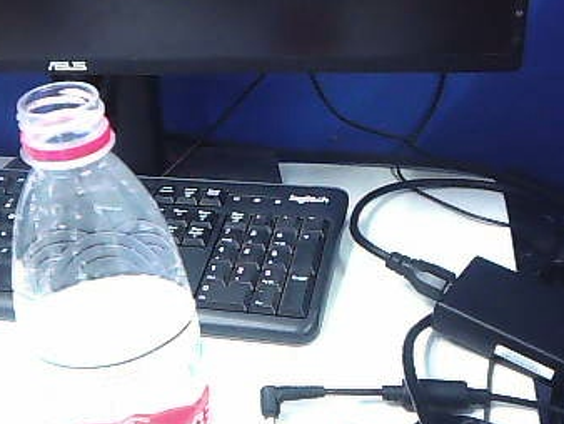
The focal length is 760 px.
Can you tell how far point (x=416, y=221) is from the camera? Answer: 603 mm
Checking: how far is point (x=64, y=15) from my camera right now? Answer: 522 mm
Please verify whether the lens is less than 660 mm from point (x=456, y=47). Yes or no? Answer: yes
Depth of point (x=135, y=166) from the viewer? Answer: 627 mm
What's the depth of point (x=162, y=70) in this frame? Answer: 534 mm
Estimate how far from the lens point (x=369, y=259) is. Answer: 557 mm
